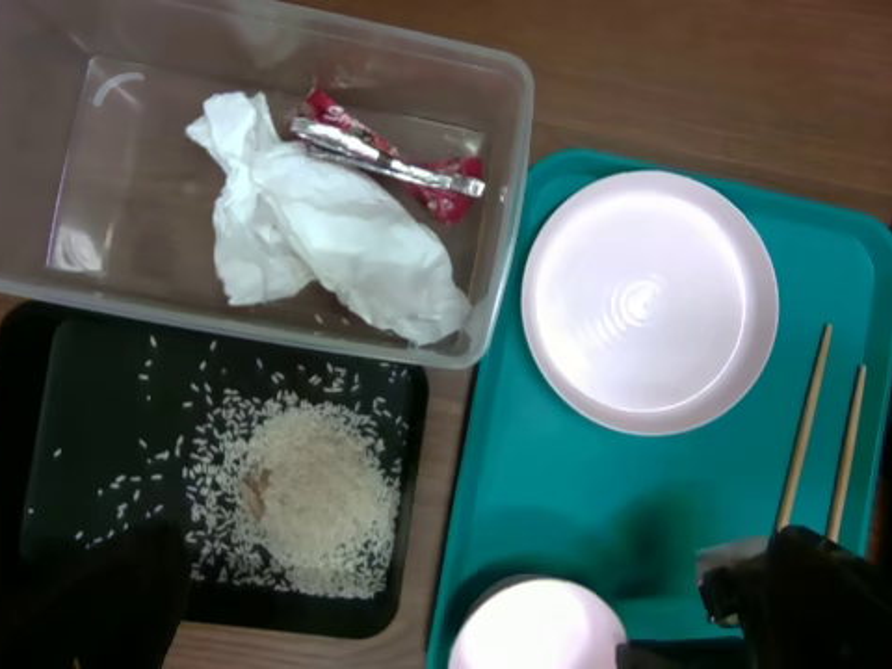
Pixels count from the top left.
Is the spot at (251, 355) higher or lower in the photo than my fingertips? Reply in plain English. The spot at (251, 355) is higher in the photo.
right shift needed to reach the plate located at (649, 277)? Yes.
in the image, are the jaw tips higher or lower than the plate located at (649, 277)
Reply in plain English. In the image, the jaw tips appear lower than the plate located at (649, 277).
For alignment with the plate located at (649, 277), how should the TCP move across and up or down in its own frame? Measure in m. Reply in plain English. Aligning the claw with the plate located at (649, 277) in the gripper's own frame takes 0.123 metres right and 0.085 metres down.
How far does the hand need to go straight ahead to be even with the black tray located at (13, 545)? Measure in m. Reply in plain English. Measured along the approach axis, the fingertips are short of the black tray located at (13, 545) by 0.224 metres.
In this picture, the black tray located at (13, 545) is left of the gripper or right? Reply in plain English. The lateral correction needed for the black tray located at (13, 545) is to the left.
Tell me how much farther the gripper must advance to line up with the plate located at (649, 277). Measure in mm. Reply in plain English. The axial distance from the jaws to the plate located at (649, 277) is 348 millimetres.
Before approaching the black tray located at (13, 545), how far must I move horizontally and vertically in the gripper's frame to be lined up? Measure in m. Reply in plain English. The alignment correction needed for the black tray located at (13, 545) in the end effector's frame is 0.312 metres left and 0.228 metres down.
